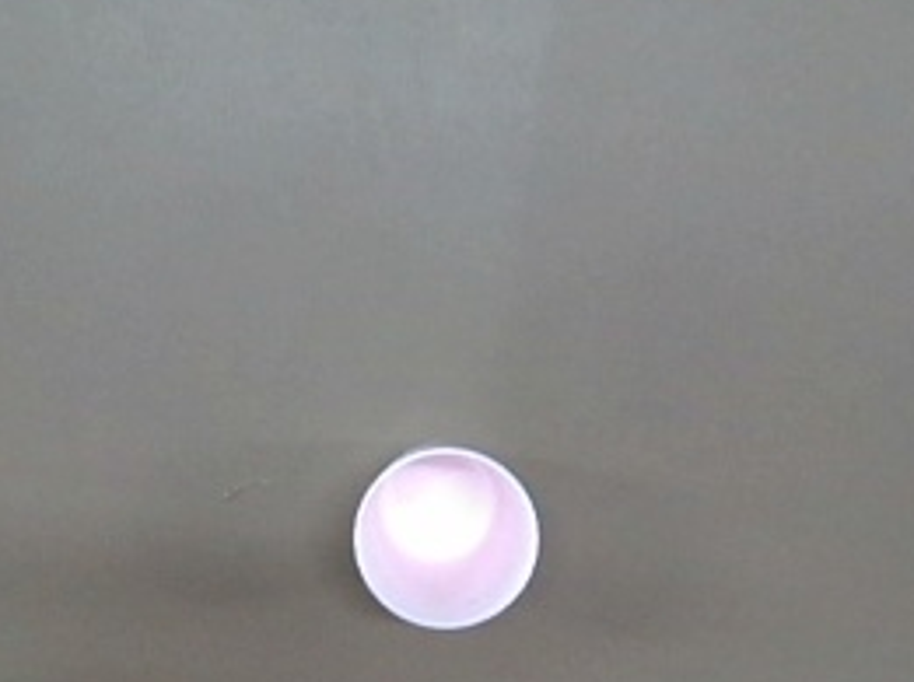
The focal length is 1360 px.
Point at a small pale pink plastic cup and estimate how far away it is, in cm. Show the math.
Pixel: (442, 519)
Opposite edges: (355, 538), (537, 538)
Size in pixels = 537 - 355 = 182 px
Real size ≈ 8.5 cm
Depth = focal length * real size / size in pixels = 1360 * 8.5 / 182 = 63.5 cm
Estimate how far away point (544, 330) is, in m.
0.64
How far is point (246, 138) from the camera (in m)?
0.63
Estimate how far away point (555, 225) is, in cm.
63.8
